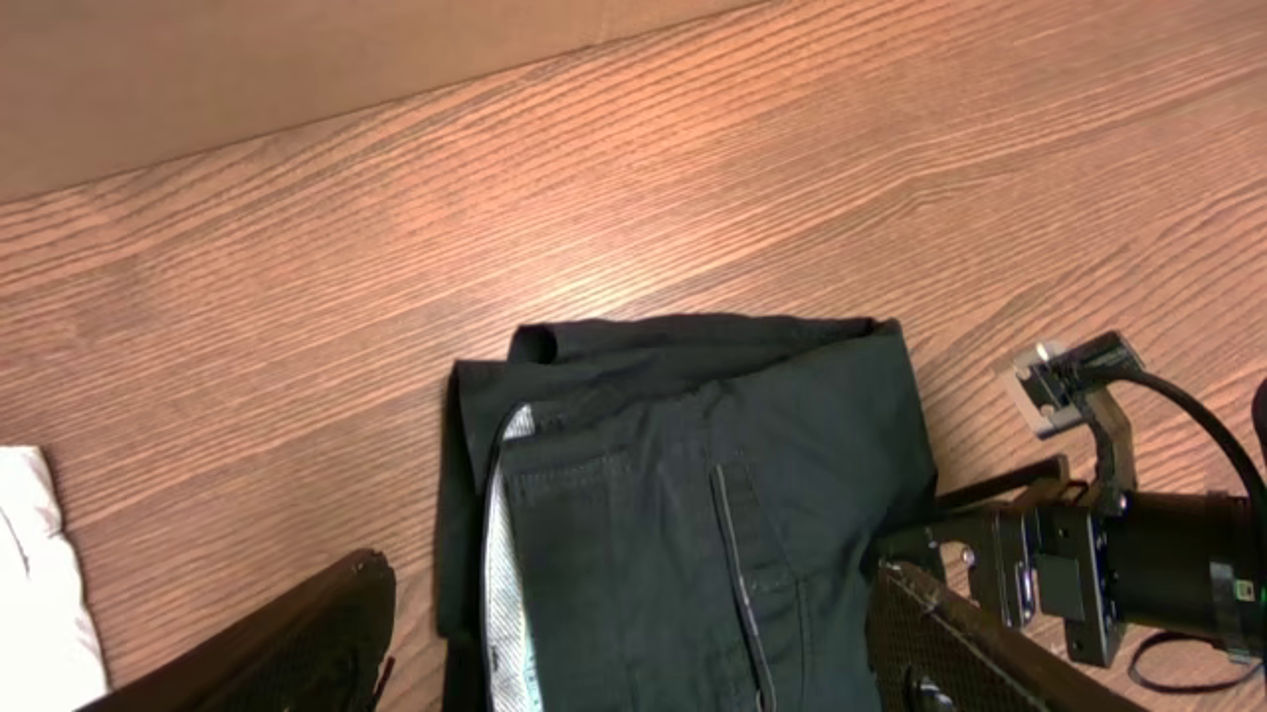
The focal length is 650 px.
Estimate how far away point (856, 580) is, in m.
0.365
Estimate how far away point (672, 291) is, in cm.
38.9
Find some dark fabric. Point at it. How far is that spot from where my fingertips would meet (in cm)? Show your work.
Where the fingertips would meet: pixel (630, 585), depth ≈ 9.5 cm
Dark fabric: pixel (709, 475), depth ≈ 35.3 cm
Forward = object depth - fingertip depth = 35.3 - 9.5 = 25.8 cm
Right of the fingertips ≈ 4.1 cm
Down from the fingertips ≈ 3.1 cm
Distance = √(forward² + right² + down²) = √(25.8² + 4.1² + 3.1²) = 26.3 cm
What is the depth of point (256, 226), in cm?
34.6
